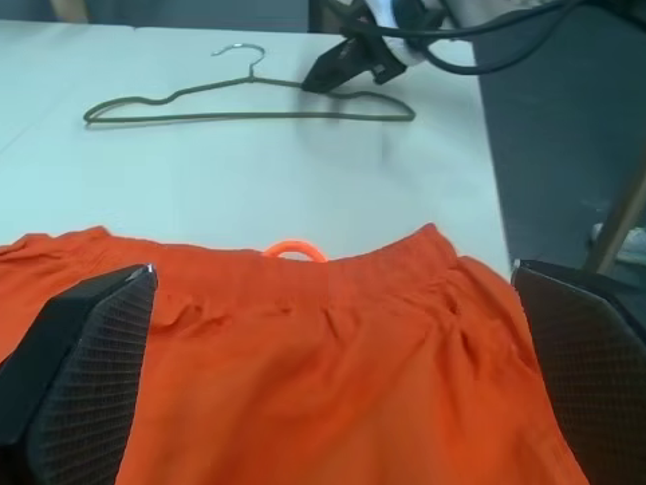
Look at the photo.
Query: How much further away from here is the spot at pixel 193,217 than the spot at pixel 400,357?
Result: Approx. 10.6 cm
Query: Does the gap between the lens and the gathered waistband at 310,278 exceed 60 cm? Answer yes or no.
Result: No
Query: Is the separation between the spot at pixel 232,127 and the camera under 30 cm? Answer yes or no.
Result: No
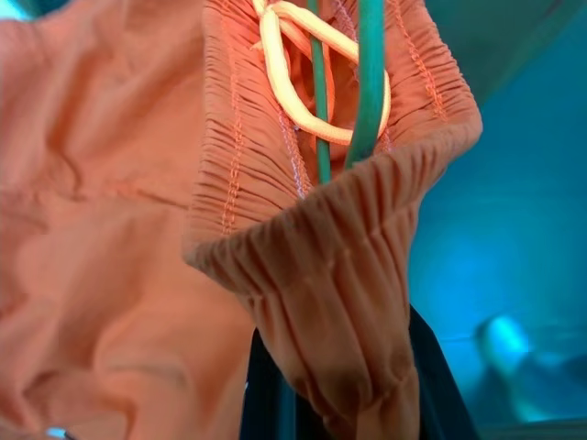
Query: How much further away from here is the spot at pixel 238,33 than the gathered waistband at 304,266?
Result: Approx. 5.1 cm
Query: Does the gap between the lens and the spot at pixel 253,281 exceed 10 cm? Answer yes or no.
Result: No
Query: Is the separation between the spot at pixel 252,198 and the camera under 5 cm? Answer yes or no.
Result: No
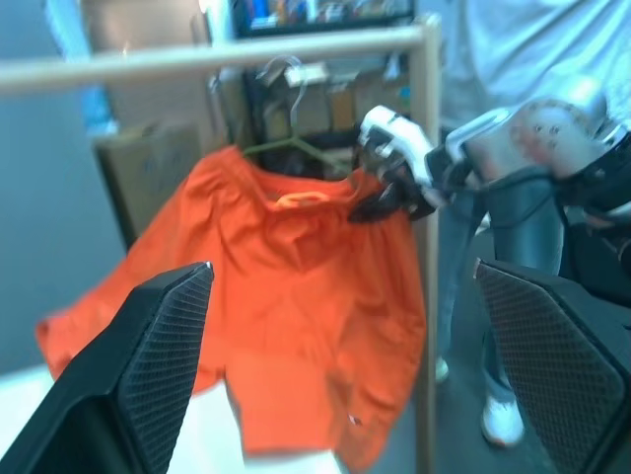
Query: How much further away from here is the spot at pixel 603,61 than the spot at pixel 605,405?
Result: Approx. 61.8 cm
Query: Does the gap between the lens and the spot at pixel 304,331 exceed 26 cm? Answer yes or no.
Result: Yes
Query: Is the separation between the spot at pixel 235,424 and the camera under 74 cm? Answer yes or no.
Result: Yes
